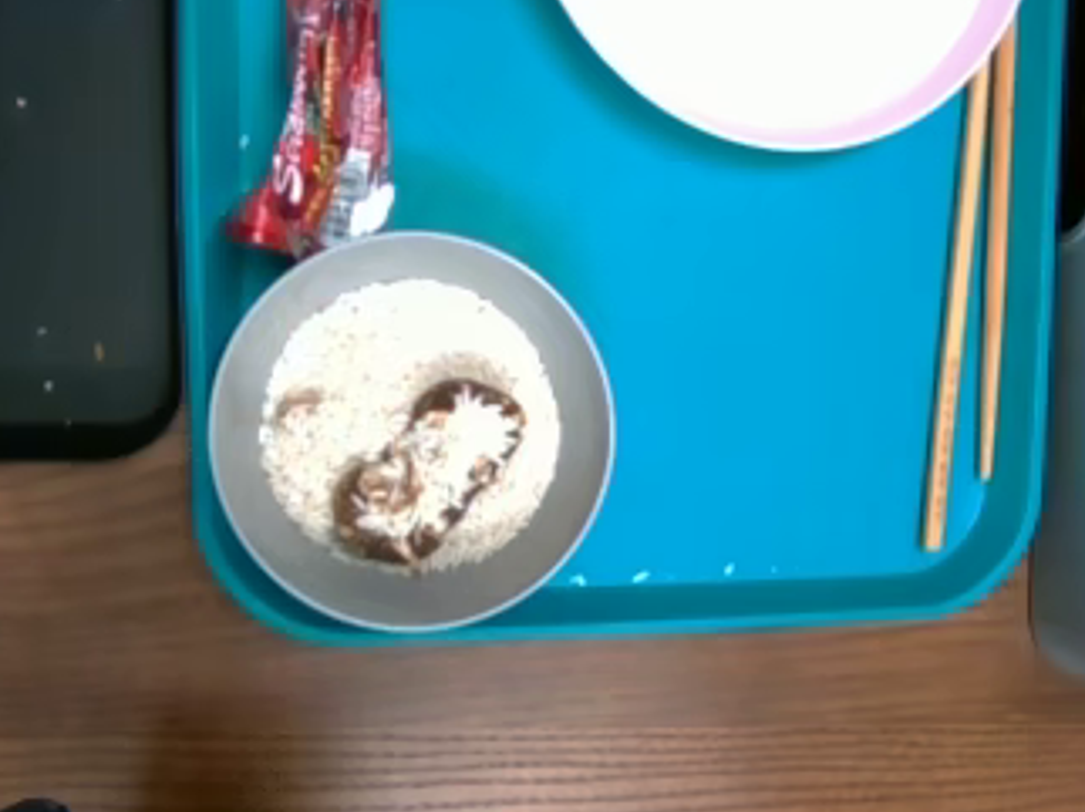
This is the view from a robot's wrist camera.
If the image were cropped to keep only x >= width / 2, would the red wrapper be cut out? Answer in JSON. -> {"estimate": "yes"}
Which image half, left or right, should the arm drop a lid in so it is on the other side from the red wrapper? Answer in JSON. -> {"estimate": "right"}
